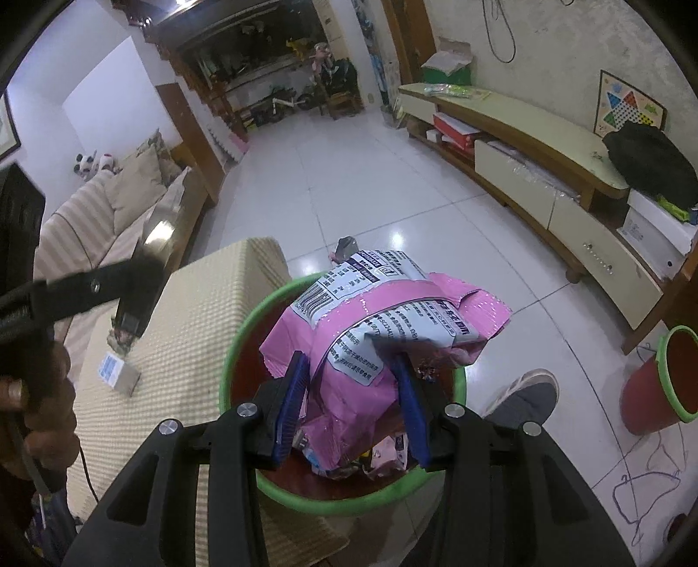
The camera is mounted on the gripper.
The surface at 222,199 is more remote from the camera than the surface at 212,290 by 145 cm.
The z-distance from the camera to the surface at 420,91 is 116 cm.
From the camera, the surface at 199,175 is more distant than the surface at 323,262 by 50 cm.
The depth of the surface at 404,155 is 148 cm.
